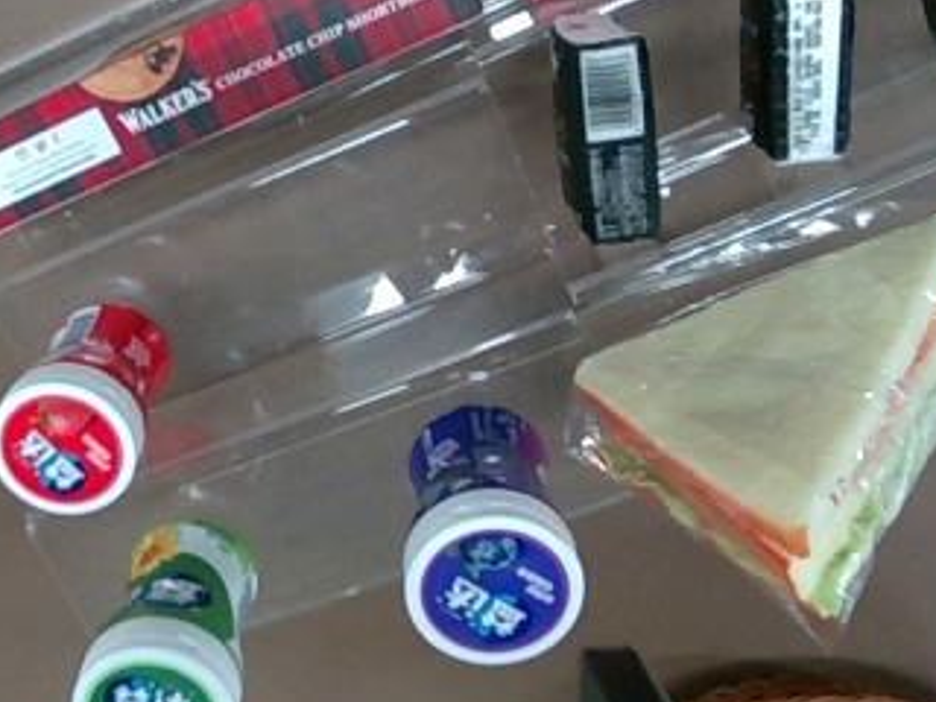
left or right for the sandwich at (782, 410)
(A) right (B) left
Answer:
(A) right
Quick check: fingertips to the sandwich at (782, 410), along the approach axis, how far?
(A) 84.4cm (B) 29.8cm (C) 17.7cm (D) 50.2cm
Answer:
(C) 17.7cm
